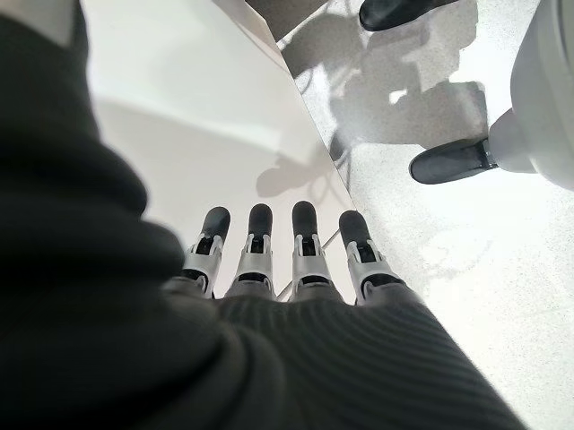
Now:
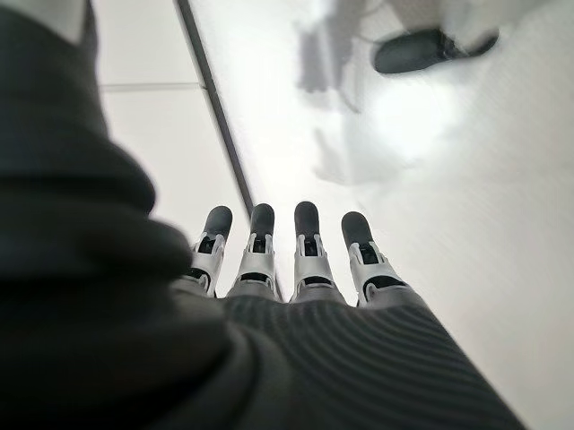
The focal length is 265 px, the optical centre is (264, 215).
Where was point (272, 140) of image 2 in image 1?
[429, 249]
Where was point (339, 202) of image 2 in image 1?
[547, 316]
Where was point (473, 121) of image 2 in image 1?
out of view
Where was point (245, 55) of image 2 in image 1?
[382, 168]
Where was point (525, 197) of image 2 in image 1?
out of view
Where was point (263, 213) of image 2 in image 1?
on the gripper
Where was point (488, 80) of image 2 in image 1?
out of view
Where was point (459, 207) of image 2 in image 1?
out of view
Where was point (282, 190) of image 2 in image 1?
[455, 307]
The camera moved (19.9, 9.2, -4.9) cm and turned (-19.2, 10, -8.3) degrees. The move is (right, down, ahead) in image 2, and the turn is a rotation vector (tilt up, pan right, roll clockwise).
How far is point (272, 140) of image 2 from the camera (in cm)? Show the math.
Match in image 1: (429, 249)
Lens distortion: small
Corrected for the turn = (429, 249) rotated by (19.2, -10, 8.3) degrees = (371, 179)
Parallax in x = 371 - 272 = 99 px
Pixels from centre = 371 - 264 = 107 px
Depth = (focal length * move right - pixels from centre * move ahead) / parallax = (265 * 19.9 - 107 * (-4.9)) / 99 = (5273.5 - (-524.3)) / 99 = 5797.8 / 99 = 58.6 cm
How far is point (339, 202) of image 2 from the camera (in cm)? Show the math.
Match in image 1: (547, 316)
Lens distortion: too large to triangulate
Estimated depth ≈ 58.9 cm
